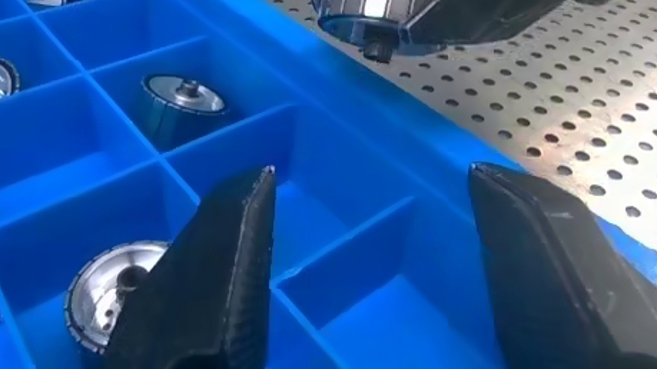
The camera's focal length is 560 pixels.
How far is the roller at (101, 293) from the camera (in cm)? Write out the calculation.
True size ≈ 2.9 cm
Endpoints: (74, 337), (132, 244)
Size in pixels = sqrt((132 - 74)^2 + (337 - 244)^2) = 110 px
Distance from the camera = focal length * true size / size in pixels = 560 * 2.9 / 110 = 14.8 cm
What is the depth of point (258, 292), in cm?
8.0
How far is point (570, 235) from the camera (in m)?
0.075
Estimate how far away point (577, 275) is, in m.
0.068
